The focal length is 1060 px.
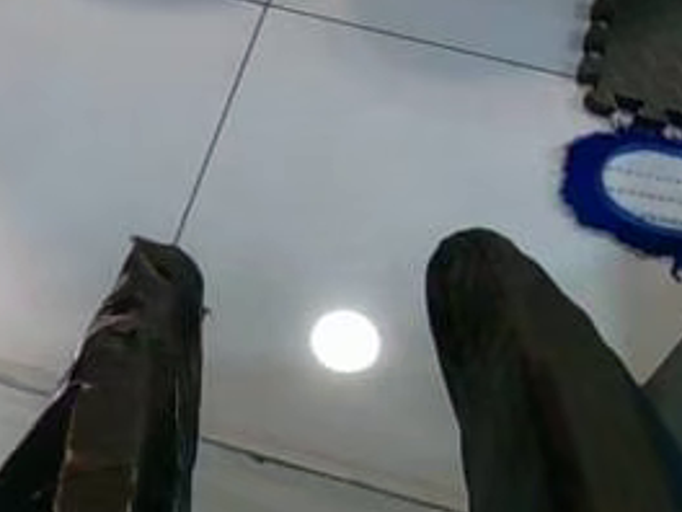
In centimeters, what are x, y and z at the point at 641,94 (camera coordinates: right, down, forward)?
(30.7, -16.7, 114.7)

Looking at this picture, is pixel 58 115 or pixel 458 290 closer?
pixel 458 290

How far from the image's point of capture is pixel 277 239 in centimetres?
99.0

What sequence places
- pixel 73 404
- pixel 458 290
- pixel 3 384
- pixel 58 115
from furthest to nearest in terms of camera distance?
pixel 58 115, pixel 3 384, pixel 458 290, pixel 73 404

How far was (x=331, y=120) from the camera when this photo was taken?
3.564 feet

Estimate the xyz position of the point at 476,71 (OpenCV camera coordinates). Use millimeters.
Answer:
(141, -196, 1160)

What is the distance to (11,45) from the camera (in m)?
1.085

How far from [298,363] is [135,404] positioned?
85.1 cm

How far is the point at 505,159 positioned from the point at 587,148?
84 millimetres

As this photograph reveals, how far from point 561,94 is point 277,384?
1.533 feet

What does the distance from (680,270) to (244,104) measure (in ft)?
1.447

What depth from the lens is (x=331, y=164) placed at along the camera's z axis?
1.053 meters

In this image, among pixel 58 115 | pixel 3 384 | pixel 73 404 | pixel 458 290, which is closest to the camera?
pixel 73 404

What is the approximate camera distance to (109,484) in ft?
0.224

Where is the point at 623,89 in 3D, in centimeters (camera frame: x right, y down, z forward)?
(28.9, -17.3, 114.9)

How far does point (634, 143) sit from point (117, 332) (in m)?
1.079

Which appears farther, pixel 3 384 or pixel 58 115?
pixel 58 115

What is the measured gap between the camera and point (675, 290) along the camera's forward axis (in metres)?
1.023

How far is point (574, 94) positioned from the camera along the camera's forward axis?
115.8 cm

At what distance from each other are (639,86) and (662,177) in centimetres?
12.0

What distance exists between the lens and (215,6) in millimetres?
1163

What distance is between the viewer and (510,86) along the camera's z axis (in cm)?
115.0
